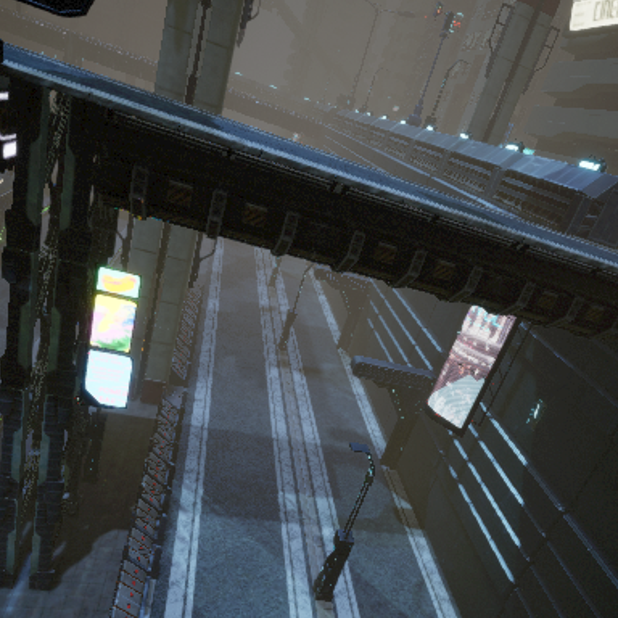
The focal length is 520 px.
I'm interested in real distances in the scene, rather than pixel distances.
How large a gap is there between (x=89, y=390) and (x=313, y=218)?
237 inches

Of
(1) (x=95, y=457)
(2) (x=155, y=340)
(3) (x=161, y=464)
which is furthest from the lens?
(2) (x=155, y=340)

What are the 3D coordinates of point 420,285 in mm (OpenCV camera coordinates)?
(2449, -459, 11125)

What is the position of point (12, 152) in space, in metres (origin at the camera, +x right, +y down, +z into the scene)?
(-5.53, -2.86, 10.62)

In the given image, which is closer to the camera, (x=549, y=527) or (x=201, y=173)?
(x=201, y=173)

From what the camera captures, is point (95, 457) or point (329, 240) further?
point (95, 457)

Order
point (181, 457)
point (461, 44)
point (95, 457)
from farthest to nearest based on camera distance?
point (461, 44) → point (181, 457) → point (95, 457)

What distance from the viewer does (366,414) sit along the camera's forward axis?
26668 mm

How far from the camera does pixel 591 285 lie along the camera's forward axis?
11026 mm

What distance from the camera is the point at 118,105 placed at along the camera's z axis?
815 centimetres

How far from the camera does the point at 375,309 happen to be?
30462 mm

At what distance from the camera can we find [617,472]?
37.7 feet

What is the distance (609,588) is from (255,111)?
59.0 metres

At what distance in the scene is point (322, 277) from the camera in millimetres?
31700

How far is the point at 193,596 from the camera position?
46.2 ft

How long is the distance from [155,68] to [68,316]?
54.9m

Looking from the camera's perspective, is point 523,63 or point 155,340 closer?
point 155,340

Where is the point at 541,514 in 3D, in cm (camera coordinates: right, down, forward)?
(644, 568, 1319)

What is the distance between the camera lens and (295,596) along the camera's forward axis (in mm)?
14883

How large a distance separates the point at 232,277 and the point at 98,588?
2883 cm

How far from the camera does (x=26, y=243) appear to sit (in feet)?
32.9

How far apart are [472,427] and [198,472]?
10.2m

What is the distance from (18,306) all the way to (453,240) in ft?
28.0
